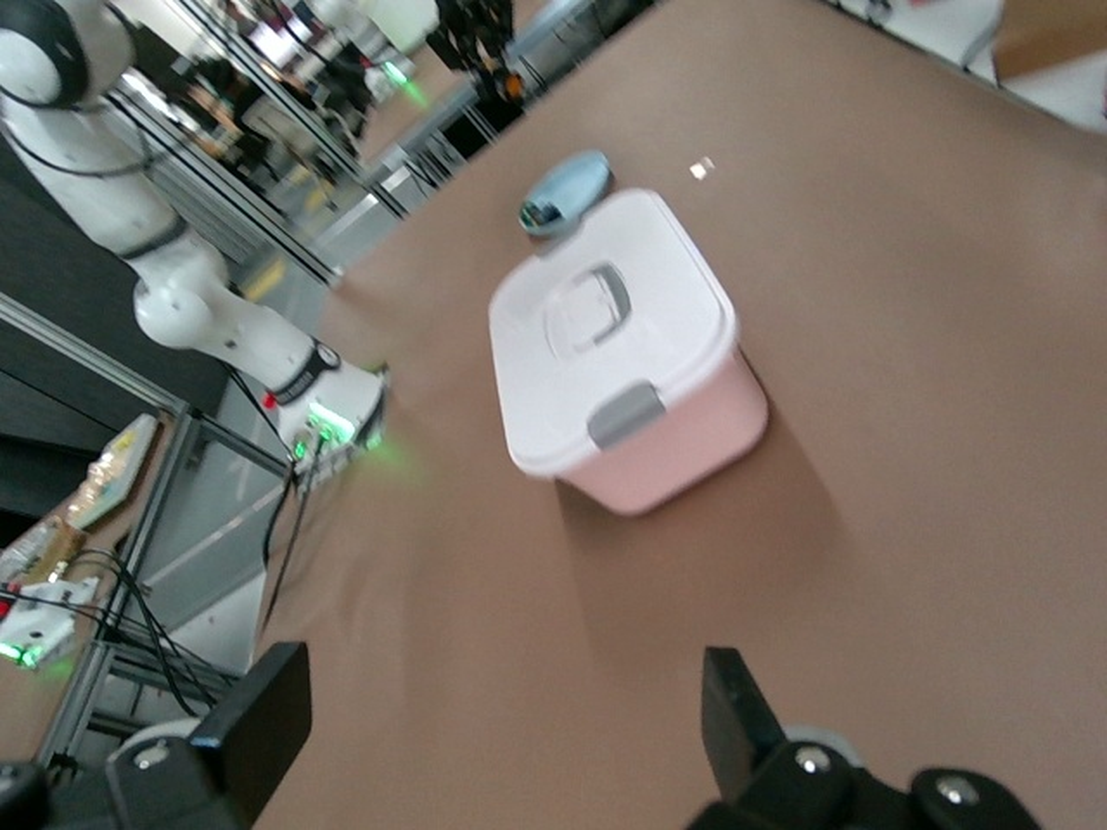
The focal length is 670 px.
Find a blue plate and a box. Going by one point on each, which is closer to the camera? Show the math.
Blue plate: at (563, 191), depth ≈ 117.3 cm
Box: at (613, 353), depth ≈ 58.4 cm
Comparison: 58.4 < 117.3
Closer: box
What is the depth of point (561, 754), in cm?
58.2
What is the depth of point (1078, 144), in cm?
60.5
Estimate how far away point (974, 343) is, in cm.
56.0
